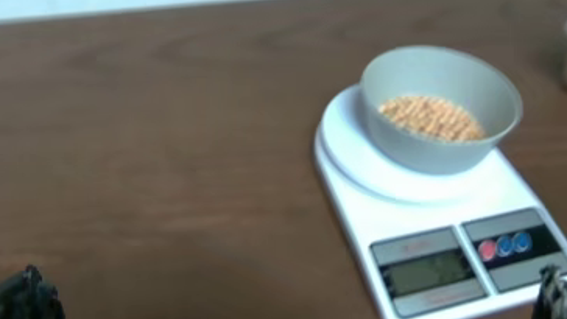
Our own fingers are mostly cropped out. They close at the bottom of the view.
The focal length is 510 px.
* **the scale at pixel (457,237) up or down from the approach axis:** down
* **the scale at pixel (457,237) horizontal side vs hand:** right
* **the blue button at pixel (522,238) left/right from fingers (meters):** right by 0.16
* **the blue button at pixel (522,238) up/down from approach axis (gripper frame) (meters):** down by 0.16
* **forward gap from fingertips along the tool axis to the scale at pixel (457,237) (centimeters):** 22
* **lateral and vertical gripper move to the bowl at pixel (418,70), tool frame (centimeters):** right by 10 and down by 7
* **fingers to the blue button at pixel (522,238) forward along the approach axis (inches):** 9
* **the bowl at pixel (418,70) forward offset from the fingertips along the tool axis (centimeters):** 34
